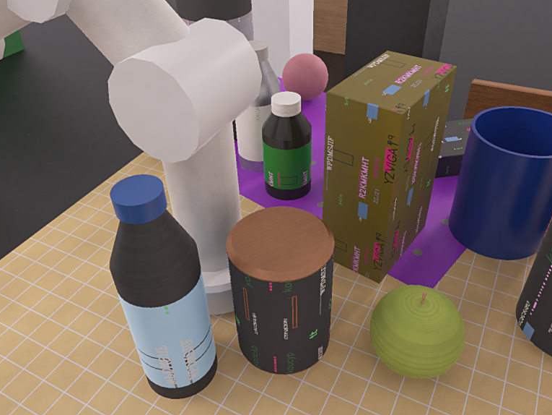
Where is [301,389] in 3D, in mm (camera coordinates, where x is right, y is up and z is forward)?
(19, -135, 368)

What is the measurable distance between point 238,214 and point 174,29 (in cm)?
15.2

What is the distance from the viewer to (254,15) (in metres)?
1.80

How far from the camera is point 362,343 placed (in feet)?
1.31

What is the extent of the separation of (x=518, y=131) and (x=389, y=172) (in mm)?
182

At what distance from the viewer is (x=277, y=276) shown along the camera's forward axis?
0.31m

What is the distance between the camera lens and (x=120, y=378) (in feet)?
1.25

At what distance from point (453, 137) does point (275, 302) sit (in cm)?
36.4

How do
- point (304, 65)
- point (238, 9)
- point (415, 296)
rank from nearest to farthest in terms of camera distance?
1. point (415, 296)
2. point (238, 9)
3. point (304, 65)

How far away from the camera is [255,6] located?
5.830ft

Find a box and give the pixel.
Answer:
[382,157]

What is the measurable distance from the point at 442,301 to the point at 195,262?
6.97 inches

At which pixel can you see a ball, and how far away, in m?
(305, 76), 0.686 m

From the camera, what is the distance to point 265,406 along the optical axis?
35.9 centimetres

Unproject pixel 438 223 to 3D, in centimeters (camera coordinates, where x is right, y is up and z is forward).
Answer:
(16.6, -1.6, 50.9)

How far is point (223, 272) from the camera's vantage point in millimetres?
416

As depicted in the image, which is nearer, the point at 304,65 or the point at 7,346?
the point at 7,346

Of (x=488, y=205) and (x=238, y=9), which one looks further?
(x=238, y=9)

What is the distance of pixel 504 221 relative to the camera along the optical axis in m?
0.44

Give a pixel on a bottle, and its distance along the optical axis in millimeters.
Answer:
(287, 148), 505 millimeters
